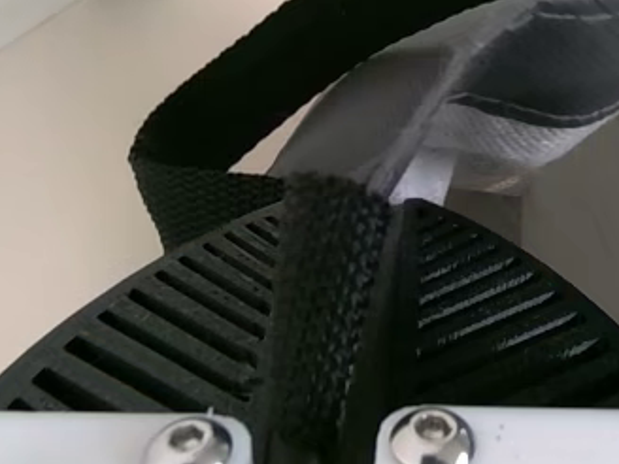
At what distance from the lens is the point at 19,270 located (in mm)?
385

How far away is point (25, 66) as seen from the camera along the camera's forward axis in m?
0.42

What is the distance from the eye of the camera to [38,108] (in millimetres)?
413

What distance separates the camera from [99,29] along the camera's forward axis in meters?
0.44

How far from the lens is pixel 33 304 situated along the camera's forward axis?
0.38m

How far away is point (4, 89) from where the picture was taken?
1.349 ft

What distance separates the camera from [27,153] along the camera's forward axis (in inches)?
15.89

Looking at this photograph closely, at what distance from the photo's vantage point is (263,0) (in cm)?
47.3
